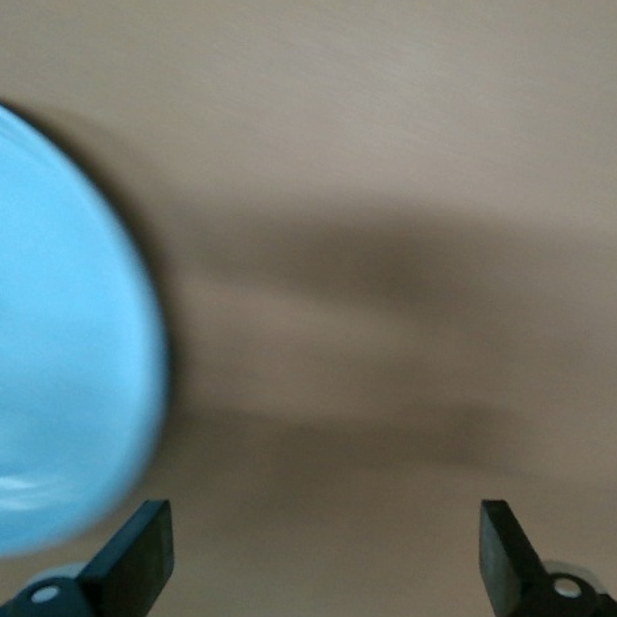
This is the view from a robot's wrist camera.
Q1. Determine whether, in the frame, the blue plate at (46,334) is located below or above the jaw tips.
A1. above

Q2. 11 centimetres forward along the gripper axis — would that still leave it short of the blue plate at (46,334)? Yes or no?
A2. no

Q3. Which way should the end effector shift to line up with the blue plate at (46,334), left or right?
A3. left

